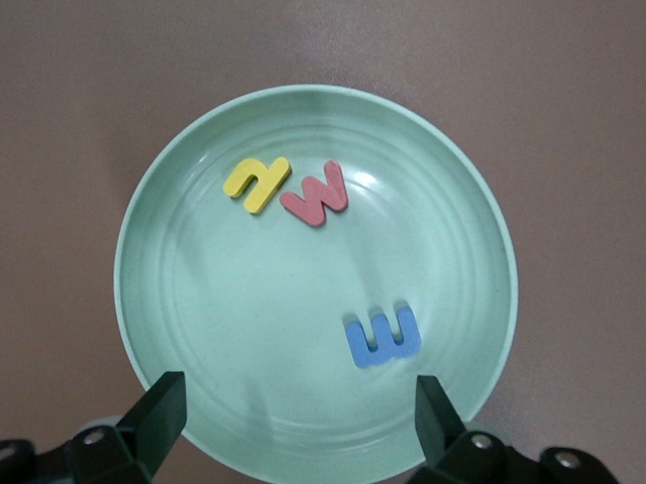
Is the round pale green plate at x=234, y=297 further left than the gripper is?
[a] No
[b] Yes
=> [b]
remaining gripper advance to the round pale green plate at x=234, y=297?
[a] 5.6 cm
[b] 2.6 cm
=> [a]
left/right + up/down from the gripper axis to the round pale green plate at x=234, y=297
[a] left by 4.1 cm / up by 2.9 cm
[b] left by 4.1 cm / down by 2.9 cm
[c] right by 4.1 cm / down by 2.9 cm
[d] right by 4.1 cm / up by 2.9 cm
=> [a]
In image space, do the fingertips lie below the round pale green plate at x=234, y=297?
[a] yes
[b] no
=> [a]
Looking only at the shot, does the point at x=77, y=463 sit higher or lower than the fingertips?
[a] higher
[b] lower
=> [b]
